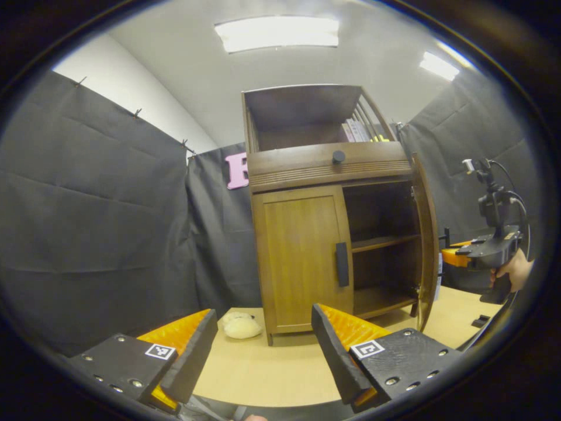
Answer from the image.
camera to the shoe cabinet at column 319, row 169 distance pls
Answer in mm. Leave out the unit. 598
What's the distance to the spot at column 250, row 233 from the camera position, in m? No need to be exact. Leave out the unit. 1.28
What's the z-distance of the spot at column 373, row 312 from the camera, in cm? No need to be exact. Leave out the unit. 53
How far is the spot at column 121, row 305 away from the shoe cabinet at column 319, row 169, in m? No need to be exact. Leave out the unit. 1.10
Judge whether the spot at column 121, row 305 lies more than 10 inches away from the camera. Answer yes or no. Yes.
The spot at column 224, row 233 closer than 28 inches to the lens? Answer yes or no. No.
